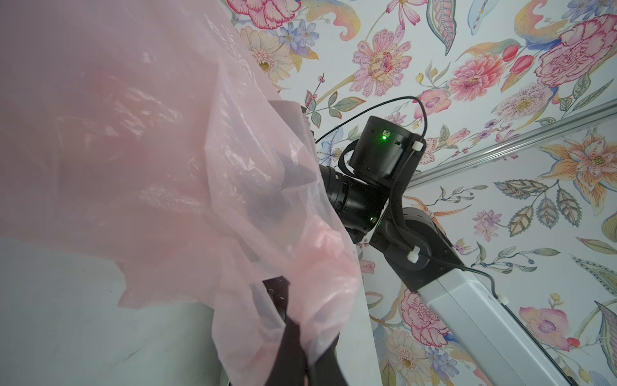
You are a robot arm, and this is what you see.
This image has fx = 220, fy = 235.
Please report the distance between the lens and the spot at pixel (375, 36). Measure in cm. Number only.
Answer:
45.7
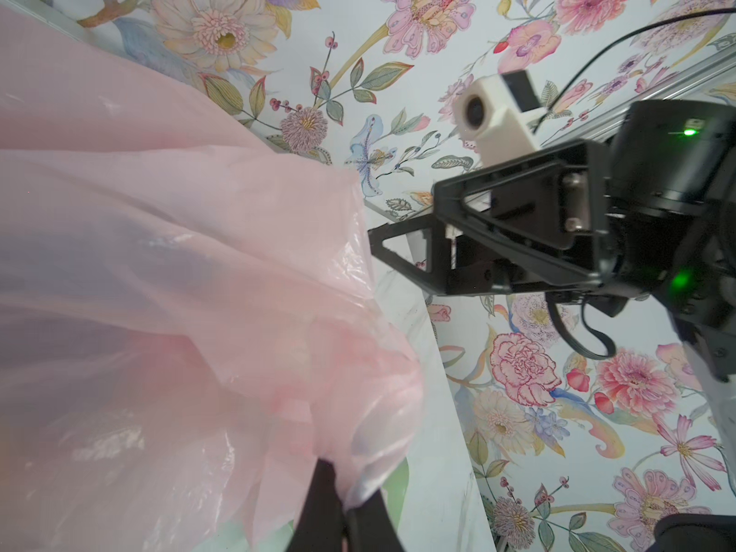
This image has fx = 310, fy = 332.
Please report the distance between the lens and the spot at pixel (592, 473). Measure in cm. Number only.
Answer:
66.9
